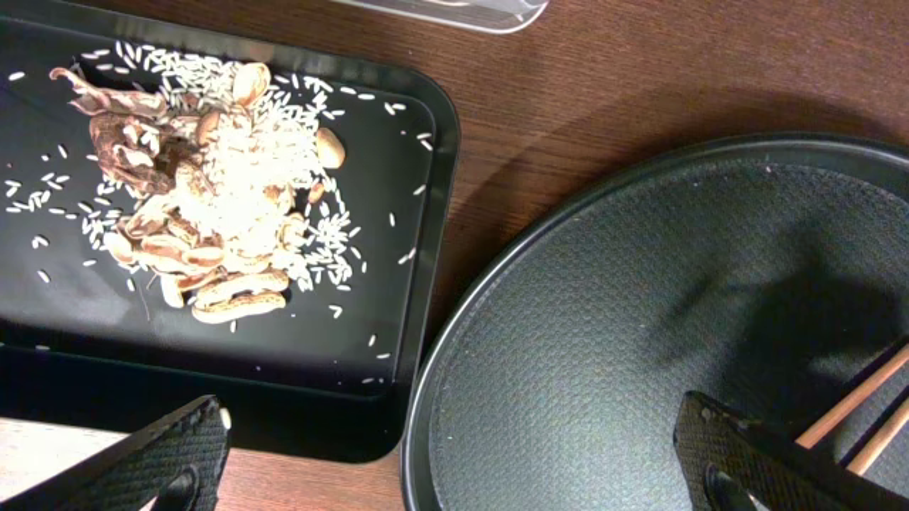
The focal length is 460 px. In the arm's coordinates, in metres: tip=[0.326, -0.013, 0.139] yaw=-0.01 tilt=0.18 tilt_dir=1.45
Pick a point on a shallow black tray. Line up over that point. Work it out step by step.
Shallow black tray: pixel (708, 278)
Spot straight below the gripper: (448, 241)
Error right in the picture ≈ 0.140 m
Error up in the picture ≈ -0.020 m
Picture right, in the arm's axes = (cos(yaw), sin(yaw)) = (cos(-0.01), sin(-0.01)) = (1.000, -0.010)
Picture up, in the arm's axes = (-sin(yaw), cos(yaw)) = (0.010, 1.000)
Move = error right × picture right + error up × picture up = 0.140 × (1.000, -0.010) + (-0.020) × (0.010, 1.000) = (0.140, -0.021) m
Goal = tip + move = (0.326, -0.013) + (0.140, -0.021) = (0.466, -0.034) m
Length of the move = √(0.140² + (-0.021)²) = 0.142 m
Lined up to begin with (within 0.02 m)? 0.142 ≥ 0.02, so no
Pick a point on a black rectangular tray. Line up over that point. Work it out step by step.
Black rectangular tray: pixel (108, 361)
Spot straight below the gripper: (448, 241)
Error right in the picture ≈ -0.187 m
Error up in the picture ≈ -0.068 m
Picture right, in the arm's axes = (cos(yaw), sin(yaw)) = (cos(-0.01), sin(-0.01)) = (1.000, -0.010)
Picture up, in the arm's axes = (-sin(yaw), cos(yaw)) = (0.010, 1.000)
Move = error right × picture right + error up × picture up = -0.187 × (1.000, -0.010) + (-0.068) × (0.010, 1.000) = (-0.188, -0.066) m
Goal = tip + move = (0.326, -0.013) + (-0.188, -0.066) = (0.138, -0.079) m
Length of the move = √((-0.188)² + (-0.066)²) = 0.199 m
Lined up to begin with (within 0.02 m)? 0.199 ≥ 0.02, so no
